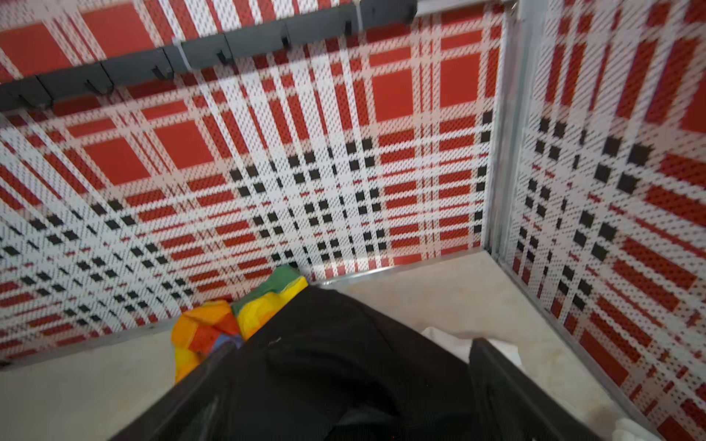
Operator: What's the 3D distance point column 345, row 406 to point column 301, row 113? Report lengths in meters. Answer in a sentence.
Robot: Taking depth into account, point column 345, row 406 and point column 301, row 113 are 0.387 m apart.
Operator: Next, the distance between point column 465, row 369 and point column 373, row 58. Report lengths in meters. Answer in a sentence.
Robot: Measured in 3D, the distance from point column 465, row 369 to point column 373, row 58 is 0.408 m.
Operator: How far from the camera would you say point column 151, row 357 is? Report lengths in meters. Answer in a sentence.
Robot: The distance between the lens and point column 151, row 357 is 0.502 m.
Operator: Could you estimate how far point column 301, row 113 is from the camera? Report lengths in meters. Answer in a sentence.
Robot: The picture puts point column 301, row 113 at a depth of 0.419 m.
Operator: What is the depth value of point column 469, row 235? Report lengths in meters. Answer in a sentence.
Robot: The picture puts point column 469, row 235 at a depth of 0.581 m.
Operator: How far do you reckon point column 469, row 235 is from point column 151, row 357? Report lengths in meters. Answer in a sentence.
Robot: The real-world distance between point column 469, row 235 and point column 151, row 357 is approximately 0.723 m.
